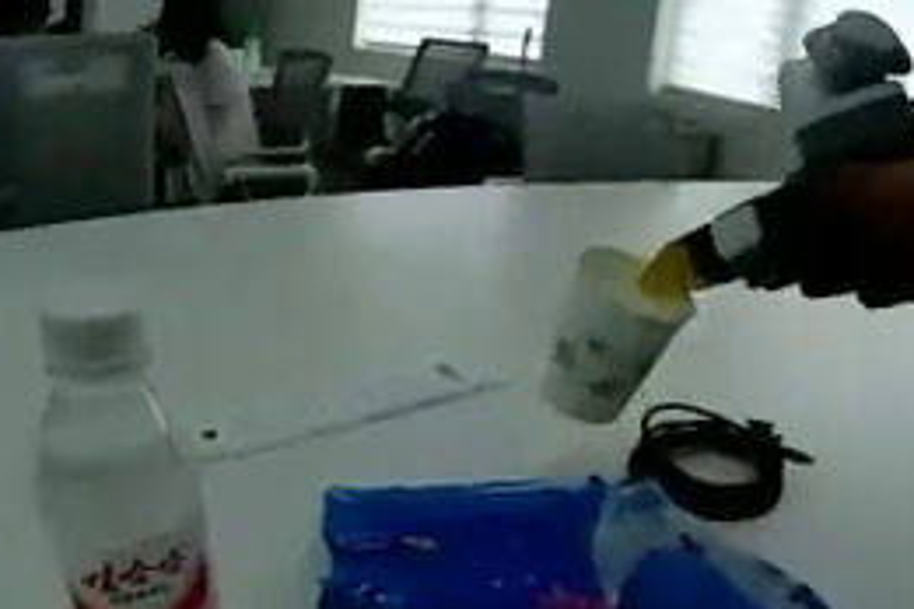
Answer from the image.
**The white paper cup at x=611, y=334 width?**
About 5.6 centimetres

**Estimate the camera's range to the bottle at x=113, y=474.**
About 18.6 centimetres

